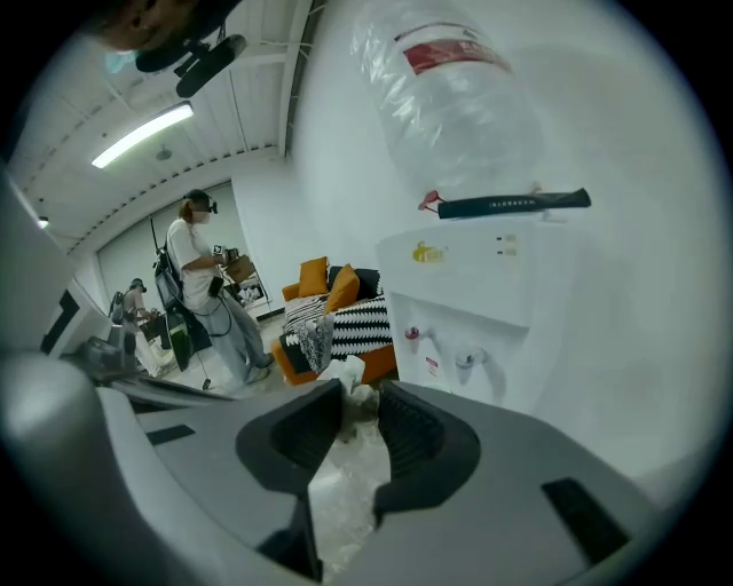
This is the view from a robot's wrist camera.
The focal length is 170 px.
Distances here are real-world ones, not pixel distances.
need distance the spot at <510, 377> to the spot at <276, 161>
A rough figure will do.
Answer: 3.6 m
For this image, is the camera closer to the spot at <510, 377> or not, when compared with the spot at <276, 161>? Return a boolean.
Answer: True
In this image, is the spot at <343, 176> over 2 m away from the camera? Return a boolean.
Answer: False
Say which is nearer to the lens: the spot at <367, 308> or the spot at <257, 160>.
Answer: The spot at <367, 308>
